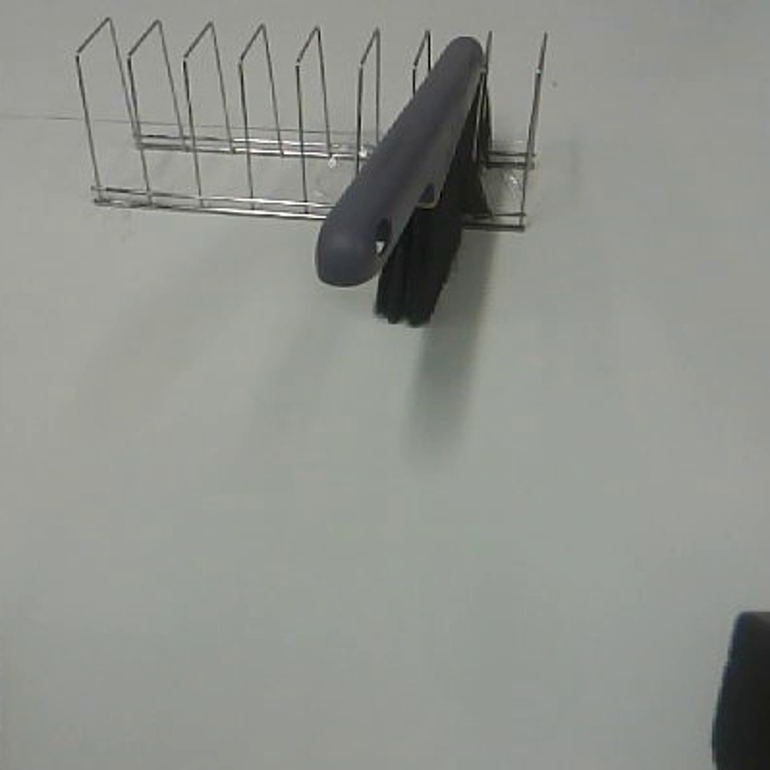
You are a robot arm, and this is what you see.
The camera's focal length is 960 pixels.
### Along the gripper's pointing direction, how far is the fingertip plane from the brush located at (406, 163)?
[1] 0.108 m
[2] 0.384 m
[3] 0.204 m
2

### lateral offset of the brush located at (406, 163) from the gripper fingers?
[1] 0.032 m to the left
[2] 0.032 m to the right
2

